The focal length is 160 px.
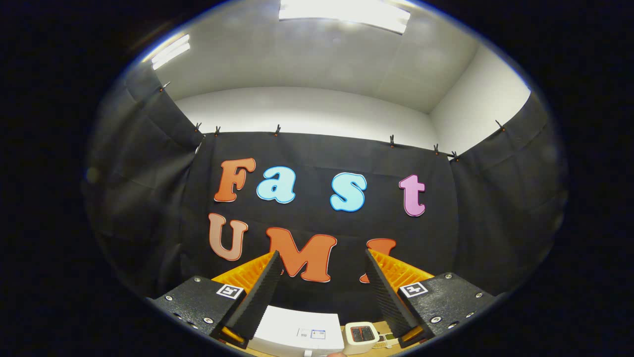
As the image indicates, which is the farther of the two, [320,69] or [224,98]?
[224,98]

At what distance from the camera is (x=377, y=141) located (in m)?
0.979

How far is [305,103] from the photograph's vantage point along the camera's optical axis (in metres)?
1.844

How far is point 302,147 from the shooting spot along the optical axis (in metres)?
0.953

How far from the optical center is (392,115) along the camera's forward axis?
1954 millimetres

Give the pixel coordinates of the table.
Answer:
(381, 327)

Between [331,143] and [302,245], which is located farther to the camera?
[331,143]

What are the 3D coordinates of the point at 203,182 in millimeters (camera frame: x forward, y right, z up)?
(863, -779, 19)

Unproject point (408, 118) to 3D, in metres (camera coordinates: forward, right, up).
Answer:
(1.986, 1.304, 1.139)

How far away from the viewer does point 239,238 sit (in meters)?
0.733

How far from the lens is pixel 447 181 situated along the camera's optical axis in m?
0.857

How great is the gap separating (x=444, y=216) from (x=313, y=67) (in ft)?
7.466

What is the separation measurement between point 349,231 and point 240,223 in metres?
0.560

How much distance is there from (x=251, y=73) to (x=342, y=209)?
7.679 ft

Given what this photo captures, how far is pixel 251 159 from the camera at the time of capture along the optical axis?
93.0 centimetres

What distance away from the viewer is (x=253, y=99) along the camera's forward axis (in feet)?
5.876

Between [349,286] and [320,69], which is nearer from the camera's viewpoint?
[349,286]

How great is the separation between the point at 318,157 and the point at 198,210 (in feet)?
2.766
